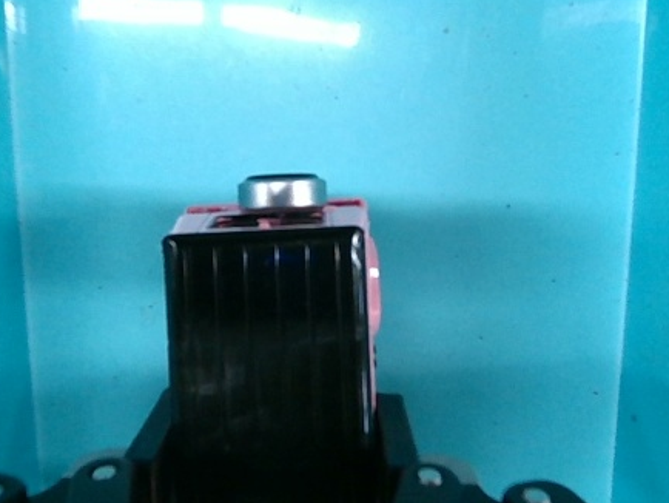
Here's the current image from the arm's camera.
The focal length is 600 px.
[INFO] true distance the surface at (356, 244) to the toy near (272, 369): 1.2in
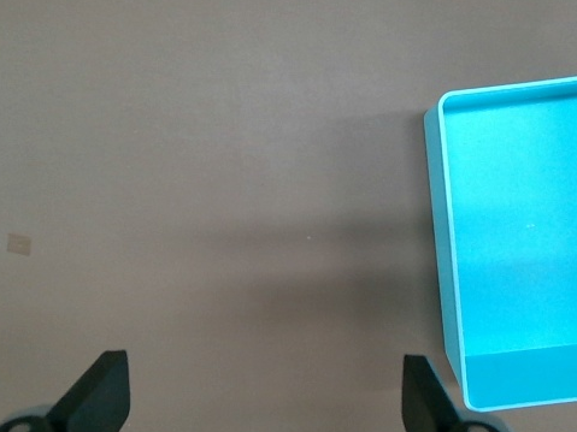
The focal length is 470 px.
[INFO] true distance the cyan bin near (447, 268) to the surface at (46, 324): 18.9in
